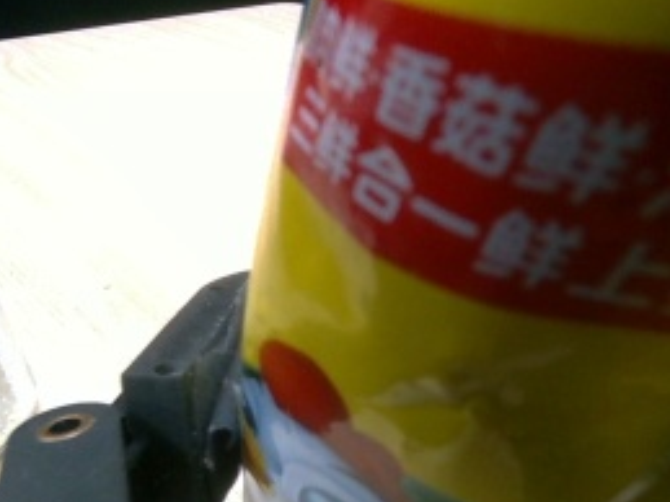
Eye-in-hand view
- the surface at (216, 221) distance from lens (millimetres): 256
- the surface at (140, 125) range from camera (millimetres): 358
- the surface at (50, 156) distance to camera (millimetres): 330
